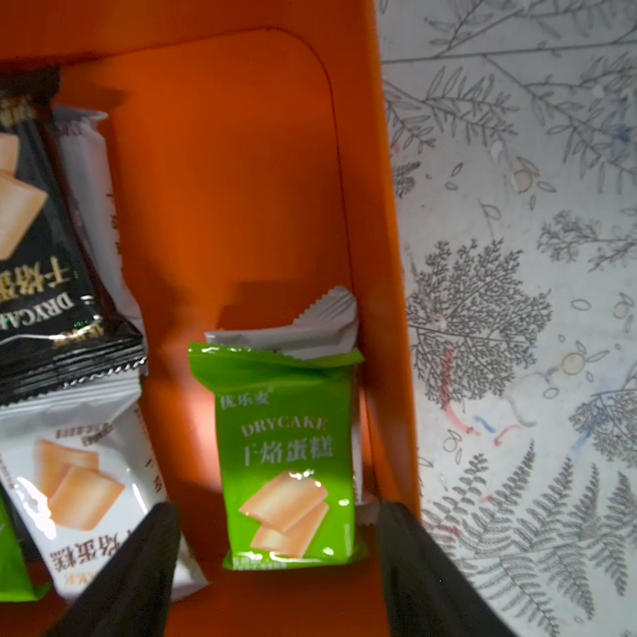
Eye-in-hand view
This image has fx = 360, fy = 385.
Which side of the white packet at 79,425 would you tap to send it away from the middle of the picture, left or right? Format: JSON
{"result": "right"}
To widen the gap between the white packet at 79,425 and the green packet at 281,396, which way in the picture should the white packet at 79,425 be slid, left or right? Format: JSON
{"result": "left"}
